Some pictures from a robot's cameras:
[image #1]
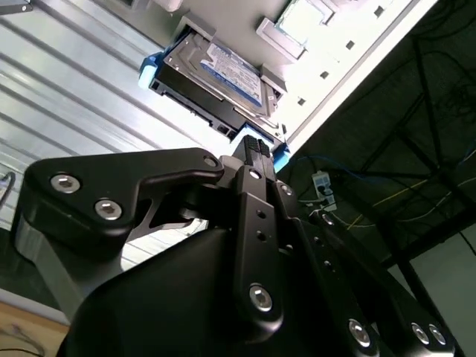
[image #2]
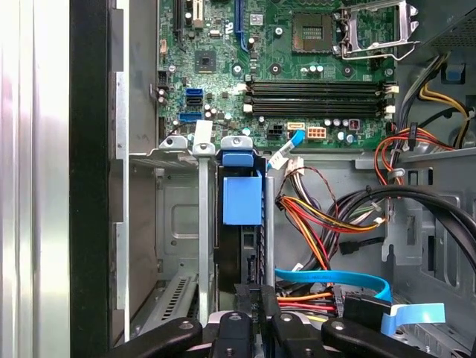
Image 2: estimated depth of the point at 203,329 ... 11.0 centimetres
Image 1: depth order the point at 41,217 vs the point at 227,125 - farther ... The point at 227,125
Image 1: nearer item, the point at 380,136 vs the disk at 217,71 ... The disk at 217,71
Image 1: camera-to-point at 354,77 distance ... 34.0 centimetres
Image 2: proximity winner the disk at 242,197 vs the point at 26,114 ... The disk at 242,197
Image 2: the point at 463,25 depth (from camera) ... 23.9 centimetres
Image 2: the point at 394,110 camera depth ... 28.3 centimetres
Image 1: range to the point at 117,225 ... 7.0 centimetres
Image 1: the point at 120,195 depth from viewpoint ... 7.8 centimetres
